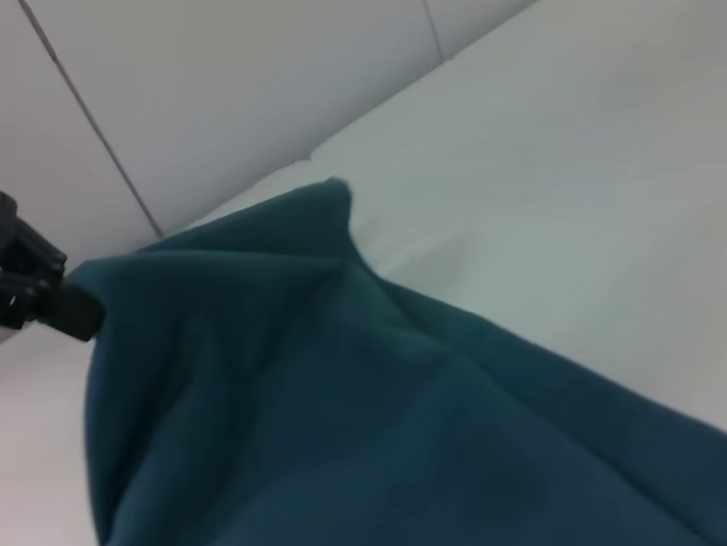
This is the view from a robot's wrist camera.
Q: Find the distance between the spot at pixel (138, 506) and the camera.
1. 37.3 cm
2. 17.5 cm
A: 1.
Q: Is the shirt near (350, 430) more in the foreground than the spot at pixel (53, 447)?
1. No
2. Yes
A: 2.
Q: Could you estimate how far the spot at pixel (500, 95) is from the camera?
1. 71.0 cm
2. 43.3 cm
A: 1.
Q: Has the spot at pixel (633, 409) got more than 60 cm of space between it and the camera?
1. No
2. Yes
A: 1.
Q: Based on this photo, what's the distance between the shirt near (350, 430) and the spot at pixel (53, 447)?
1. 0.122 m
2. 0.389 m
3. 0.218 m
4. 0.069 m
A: 3.
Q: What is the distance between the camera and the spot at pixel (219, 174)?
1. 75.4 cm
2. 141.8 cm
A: 1.
